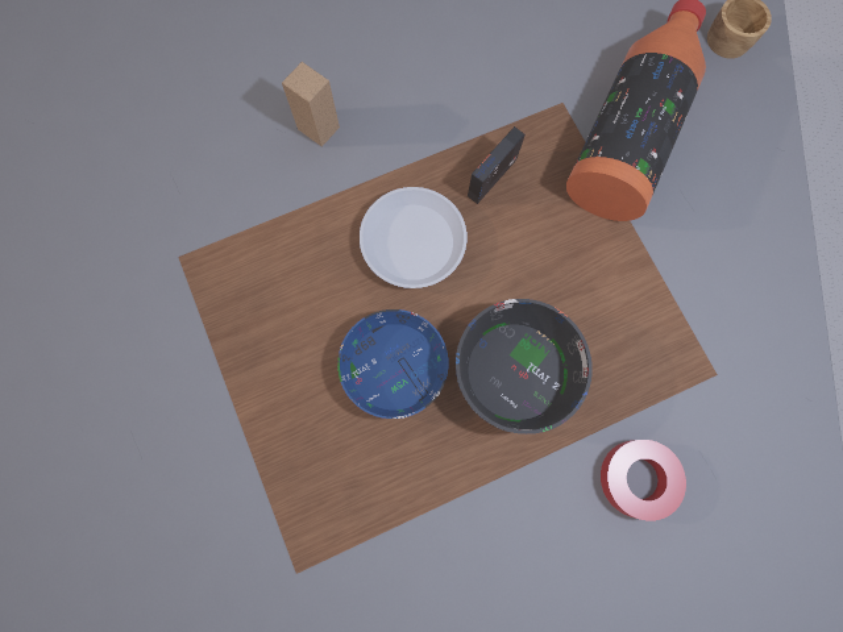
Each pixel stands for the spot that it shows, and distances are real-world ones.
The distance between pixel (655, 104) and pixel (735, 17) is 7.4 inches.
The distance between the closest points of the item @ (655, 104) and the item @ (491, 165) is 1.9 inches.
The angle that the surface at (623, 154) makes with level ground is 7 deg.
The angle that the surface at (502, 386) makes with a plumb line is 90 deg.
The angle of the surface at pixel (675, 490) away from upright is 90 deg.
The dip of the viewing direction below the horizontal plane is 76 deg.
